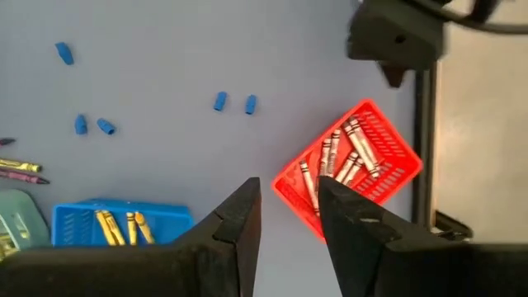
Prompt: Compare the yellow crayon seen at x=140, y=219 and the blue basket seen at x=77, y=231: which one is closer to the gripper's fingertips?
Response: The yellow crayon.

Prompt: If I jog the gripper right, will it be heading toward the red basket seen at x=400, y=162? Reply YES or NO.
Response: YES.

Prompt: With respect to the picture, does the yellow crayon seen at x=140, y=219 head down or up to reach the red basket seen at x=400, y=162?
Response: Up.

